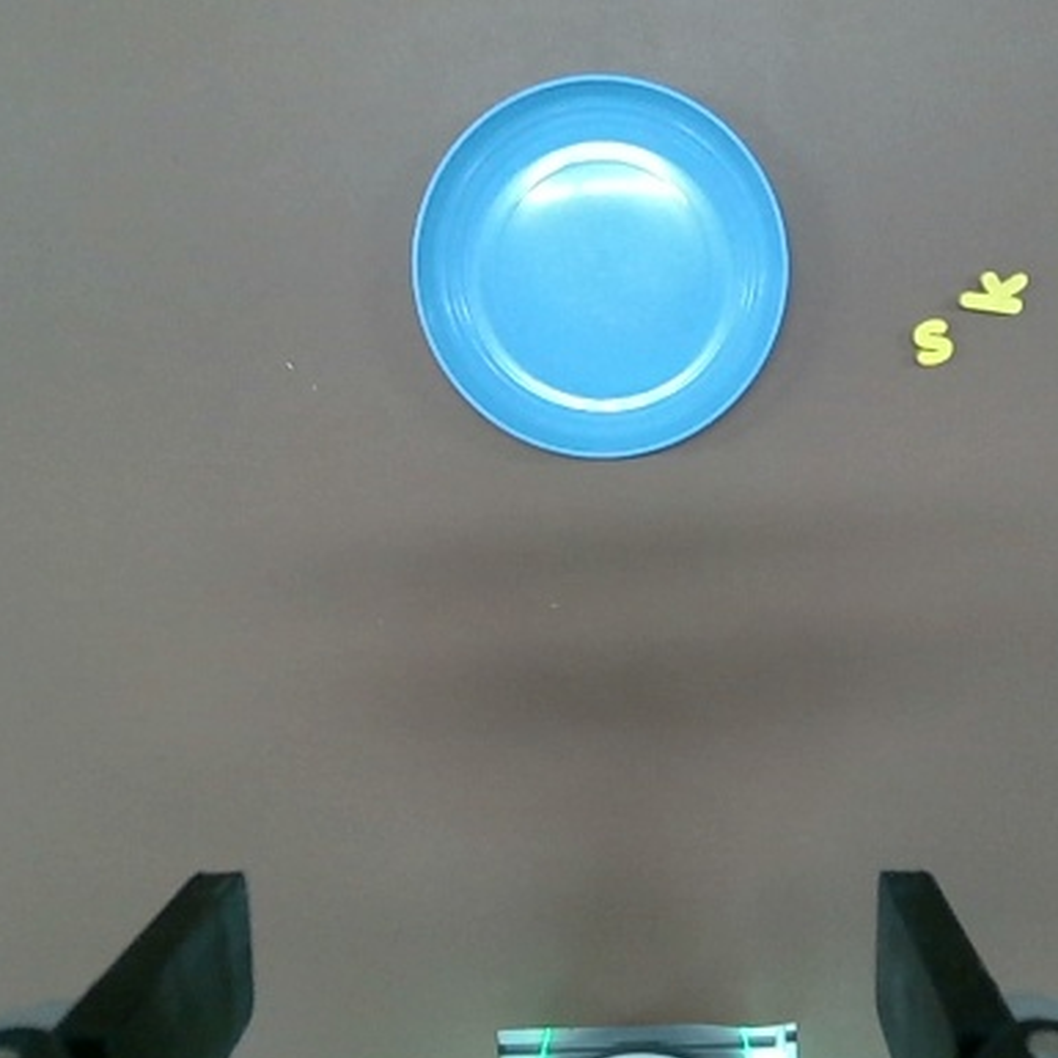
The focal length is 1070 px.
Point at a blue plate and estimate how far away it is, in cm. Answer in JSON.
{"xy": [600, 245], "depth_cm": 57.4}
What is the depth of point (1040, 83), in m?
0.56
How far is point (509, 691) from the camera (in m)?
0.64
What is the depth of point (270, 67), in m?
0.56
